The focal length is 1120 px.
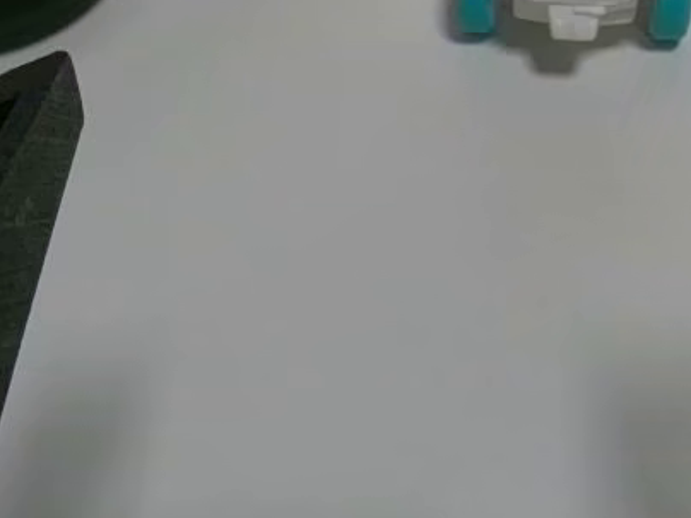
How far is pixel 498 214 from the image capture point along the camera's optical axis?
0.230 m

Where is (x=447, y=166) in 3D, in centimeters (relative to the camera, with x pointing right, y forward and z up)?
(2.3, 24.2, 2.0)

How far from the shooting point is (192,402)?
20.6 cm

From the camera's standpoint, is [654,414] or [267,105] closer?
[654,414]

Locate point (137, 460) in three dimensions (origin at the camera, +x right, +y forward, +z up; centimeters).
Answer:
(-3.5, 19.9, -3.4)

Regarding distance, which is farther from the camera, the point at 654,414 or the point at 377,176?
the point at 377,176

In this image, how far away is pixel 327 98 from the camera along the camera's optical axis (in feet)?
0.856

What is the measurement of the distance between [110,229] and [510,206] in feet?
0.276

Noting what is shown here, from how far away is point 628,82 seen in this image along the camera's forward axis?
255 millimetres

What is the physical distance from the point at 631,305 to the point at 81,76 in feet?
0.475

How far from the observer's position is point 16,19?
27.7cm

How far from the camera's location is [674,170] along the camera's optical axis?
0.770 ft

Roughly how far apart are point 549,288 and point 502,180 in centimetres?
3.1

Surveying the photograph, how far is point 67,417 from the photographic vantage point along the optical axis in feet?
0.679

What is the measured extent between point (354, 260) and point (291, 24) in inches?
3.28

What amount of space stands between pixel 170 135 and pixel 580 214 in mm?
95

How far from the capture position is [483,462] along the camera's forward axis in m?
0.193

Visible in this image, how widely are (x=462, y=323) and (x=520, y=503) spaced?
1.52 inches

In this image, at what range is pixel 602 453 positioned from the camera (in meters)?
0.191

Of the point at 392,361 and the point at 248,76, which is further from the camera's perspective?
the point at 248,76

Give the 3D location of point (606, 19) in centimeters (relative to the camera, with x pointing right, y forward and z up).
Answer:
(6.1, 25.4, 5.6)
